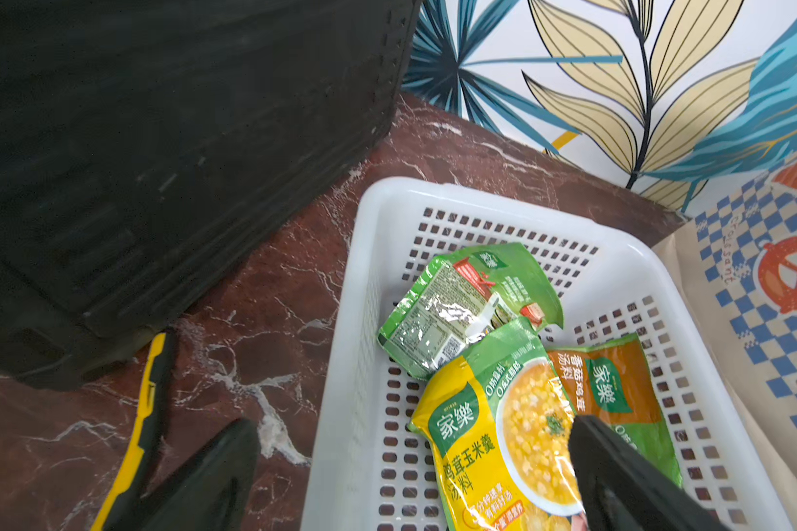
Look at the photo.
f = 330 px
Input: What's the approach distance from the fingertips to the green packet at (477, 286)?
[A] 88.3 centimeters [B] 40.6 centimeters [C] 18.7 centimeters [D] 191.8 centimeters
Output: C
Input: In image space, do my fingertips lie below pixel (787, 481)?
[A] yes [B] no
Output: B
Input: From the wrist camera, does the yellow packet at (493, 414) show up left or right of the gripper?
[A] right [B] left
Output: A
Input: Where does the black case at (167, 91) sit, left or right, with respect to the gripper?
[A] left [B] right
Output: A
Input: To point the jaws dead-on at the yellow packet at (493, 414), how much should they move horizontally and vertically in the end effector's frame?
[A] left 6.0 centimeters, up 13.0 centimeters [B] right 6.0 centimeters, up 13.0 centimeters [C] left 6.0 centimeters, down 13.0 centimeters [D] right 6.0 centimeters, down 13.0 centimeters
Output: D
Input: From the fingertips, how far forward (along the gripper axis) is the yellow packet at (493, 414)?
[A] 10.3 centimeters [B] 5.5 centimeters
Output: A
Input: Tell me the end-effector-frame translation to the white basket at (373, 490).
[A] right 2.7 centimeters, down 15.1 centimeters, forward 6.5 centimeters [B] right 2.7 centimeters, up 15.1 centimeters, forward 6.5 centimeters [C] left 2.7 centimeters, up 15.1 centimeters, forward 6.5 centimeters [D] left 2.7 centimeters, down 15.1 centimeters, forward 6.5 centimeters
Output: D
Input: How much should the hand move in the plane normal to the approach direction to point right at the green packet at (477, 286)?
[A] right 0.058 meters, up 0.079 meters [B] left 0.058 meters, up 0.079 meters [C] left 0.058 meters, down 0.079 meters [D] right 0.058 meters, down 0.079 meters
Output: D
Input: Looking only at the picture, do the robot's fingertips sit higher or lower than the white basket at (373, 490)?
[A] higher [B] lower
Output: A
